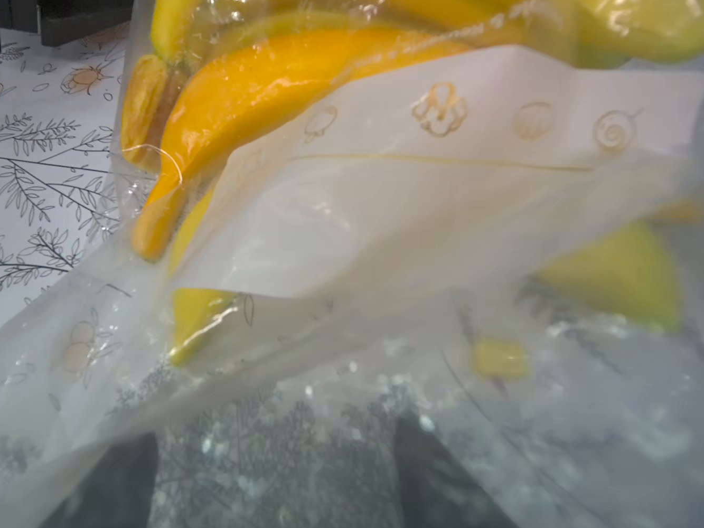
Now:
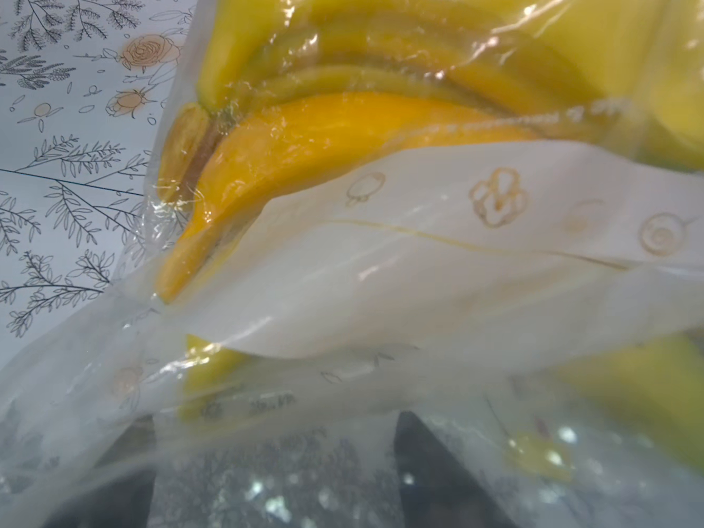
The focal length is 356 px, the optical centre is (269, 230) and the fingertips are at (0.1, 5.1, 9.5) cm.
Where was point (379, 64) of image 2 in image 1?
[322, 2]
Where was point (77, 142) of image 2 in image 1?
[31, 120]
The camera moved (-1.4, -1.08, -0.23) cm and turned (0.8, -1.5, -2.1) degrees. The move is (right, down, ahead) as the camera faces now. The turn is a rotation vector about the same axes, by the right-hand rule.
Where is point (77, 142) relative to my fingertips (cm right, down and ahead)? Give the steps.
Match in image 1: (31, 120)
Lens distortion: small
Corrected for the turn = (31, 120) rotated by (-0.8, 1.5, 2.1) degrees = (49, 119)
Disparity in x = 49 - 77 = -28 px
Pixels from centre = 49 - 269 = -220 px
Depth = (focal length * move right - pixels from centre * move ahead) / disparity = (356 * (-1.4) - (-220) * (-0.23)) / (-28) = (-498.4 - 50.6) / (-28) = -549 / (-28) = 19.6 cm
Right of the camera ~ -10.6 cm
Down from the camera ~ -4.5 cm
Offset = (right, down, depth) - fingertips = (-10.6, -4.5, 19.6) - (0.1, 5.1, 9.5) = (-10.7, -9.6, 10.1) cm
Would closing now pinch that exact spot? no
